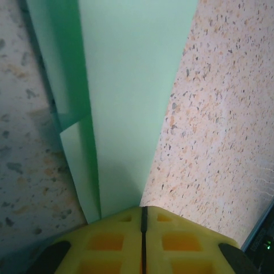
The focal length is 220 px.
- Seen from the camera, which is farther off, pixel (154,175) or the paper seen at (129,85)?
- Pixel (154,175) is the farther one.
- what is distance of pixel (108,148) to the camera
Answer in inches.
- The camera is 2.8 inches from pixel (108,148).
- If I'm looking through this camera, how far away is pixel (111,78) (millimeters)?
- It's about 63 millimeters away.
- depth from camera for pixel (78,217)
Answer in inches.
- Looks like 2.9 inches.
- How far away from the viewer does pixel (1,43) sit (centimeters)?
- I'd say 4.6 centimeters.
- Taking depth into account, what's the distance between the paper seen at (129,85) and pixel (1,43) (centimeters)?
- ~3.5 centimeters
